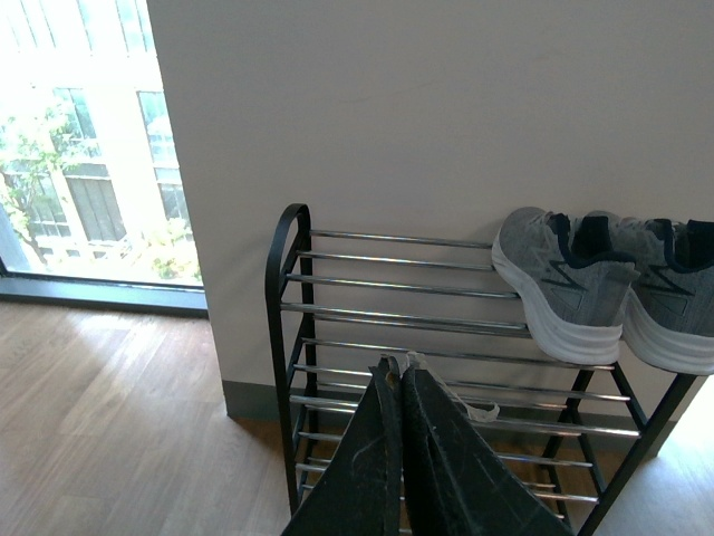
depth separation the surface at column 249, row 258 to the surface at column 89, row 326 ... 50.5 cm
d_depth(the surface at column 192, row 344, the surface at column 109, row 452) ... 27.0 cm
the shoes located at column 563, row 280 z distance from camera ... 39.9 cm
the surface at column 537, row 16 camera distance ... 47.1 cm
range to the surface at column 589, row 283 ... 37.7 cm
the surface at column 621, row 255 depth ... 35.9 cm
